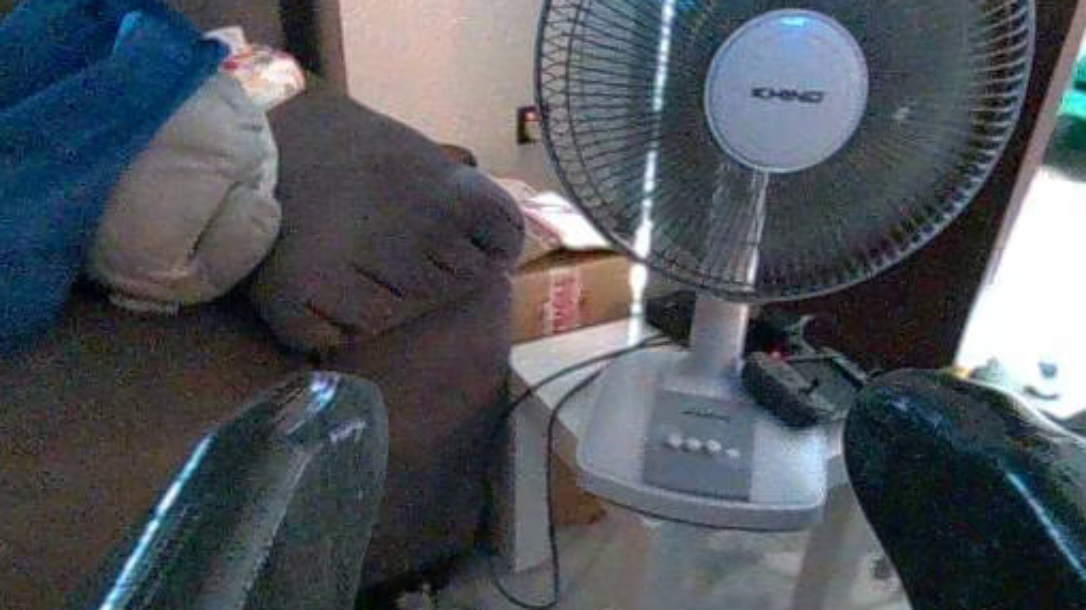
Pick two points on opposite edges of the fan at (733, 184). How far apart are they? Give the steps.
Actual size ≈ 30.6 cm
Edge pixels: (564, 184), (980, 184)
Apparent size = 980 - 564 = 416 px
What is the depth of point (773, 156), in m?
0.573
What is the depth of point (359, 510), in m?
0.093
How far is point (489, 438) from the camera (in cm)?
101.1
